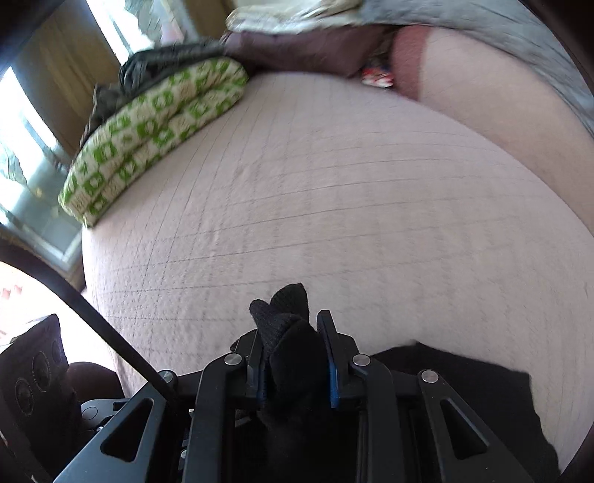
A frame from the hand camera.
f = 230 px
For the log: distance between the pink quilted bed @ <334, 204> and the green-patterned cushion @ <148, 126>? Roughly is fine. Answer: 38 cm.
Camera-to-green-patterned cushion @ <148, 126> range? Roughly is fine. Answer: 31 cm.
From this vantage point, how far off is the pink quilted bed @ <334, 204>? Roughly is fine. Answer: 24 cm.
Tell me how far into the scene pixel <154, 226> sits, measured from the camera. Roughly is fine. Answer: 28 cm.
Work out how far pixel <317, 138> is from the camera's viewpoint. Roughly is fine. Answer: 30 cm.
